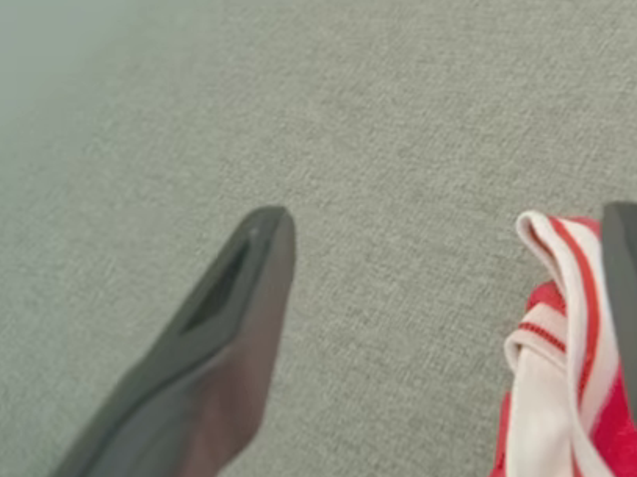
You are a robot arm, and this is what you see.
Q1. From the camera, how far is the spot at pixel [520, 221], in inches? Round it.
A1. 9 in.

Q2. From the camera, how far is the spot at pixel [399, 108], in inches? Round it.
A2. 12 in.

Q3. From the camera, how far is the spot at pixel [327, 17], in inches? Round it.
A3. 15 in.

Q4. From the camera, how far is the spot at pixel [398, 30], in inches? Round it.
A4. 14 in.

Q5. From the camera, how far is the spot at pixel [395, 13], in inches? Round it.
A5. 14 in.

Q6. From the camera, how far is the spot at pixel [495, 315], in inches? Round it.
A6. 9 in.

